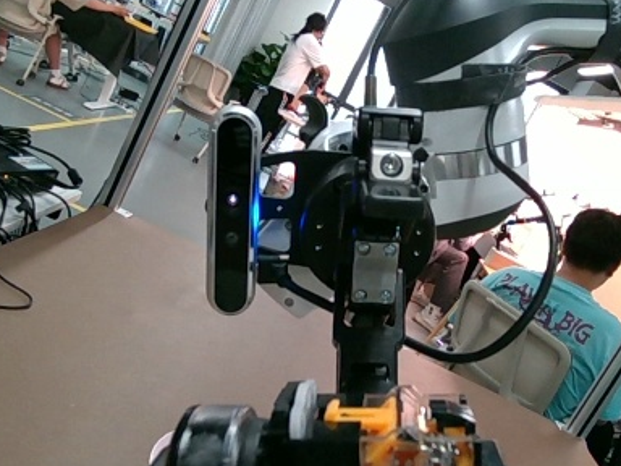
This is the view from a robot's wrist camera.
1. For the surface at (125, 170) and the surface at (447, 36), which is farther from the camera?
The surface at (125, 170).
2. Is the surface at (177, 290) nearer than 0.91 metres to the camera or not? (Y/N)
N.
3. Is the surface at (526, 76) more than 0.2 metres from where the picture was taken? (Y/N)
Y.
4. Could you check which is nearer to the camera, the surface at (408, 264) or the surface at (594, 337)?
The surface at (408, 264).
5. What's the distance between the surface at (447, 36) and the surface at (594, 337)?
Around 1.733 metres.
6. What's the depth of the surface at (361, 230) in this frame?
Around 0.324 metres.
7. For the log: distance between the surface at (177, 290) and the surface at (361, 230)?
Around 0.905 metres.
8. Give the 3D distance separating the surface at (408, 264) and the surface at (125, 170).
Around 1.125 metres.
